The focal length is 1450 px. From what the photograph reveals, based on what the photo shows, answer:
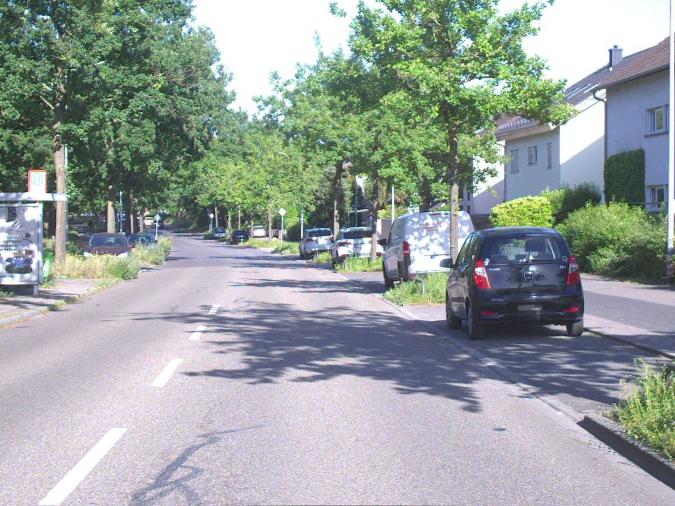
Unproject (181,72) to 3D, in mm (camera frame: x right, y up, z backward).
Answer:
(-5038, 5804, -46717)

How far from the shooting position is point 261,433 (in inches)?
421

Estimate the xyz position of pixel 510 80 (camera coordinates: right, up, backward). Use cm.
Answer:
(357, 352, -2973)

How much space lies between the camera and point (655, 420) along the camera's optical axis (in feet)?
32.1

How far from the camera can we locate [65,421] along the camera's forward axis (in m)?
11.4

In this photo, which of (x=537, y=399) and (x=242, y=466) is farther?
(x=537, y=399)

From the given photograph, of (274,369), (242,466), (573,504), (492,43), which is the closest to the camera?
(573,504)

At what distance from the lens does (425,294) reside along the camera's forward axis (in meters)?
29.2

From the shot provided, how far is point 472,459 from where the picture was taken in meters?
9.59

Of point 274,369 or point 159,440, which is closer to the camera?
point 159,440

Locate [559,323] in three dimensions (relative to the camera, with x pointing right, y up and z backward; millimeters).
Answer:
(3085, -971, -20138)

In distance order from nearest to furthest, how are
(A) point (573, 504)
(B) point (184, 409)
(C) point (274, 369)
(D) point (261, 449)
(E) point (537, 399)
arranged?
(A) point (573, 504)
(D) point (261, 449)
(B) point (184, 409)
(E) point (537, 399)
(C) point (274, 369)

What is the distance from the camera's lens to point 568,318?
64.7ft

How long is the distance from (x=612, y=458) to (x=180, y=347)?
950cm

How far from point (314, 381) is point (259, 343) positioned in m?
4.71

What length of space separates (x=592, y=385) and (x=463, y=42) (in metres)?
16.6

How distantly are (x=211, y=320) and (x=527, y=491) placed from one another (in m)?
15.7

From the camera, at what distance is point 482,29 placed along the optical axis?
29.9m

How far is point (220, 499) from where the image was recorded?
8.22m

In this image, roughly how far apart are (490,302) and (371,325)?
372 cm

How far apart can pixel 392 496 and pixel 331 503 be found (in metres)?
0.47

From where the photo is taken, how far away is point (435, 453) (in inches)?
391

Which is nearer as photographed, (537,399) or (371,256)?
(537,399)
